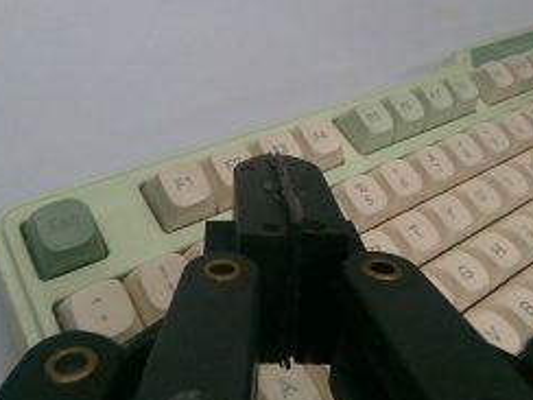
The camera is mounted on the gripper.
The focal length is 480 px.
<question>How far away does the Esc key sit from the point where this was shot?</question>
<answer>Depth: 13 cm.</answer>
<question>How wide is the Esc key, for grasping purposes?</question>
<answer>About 2 cm across.</answer>
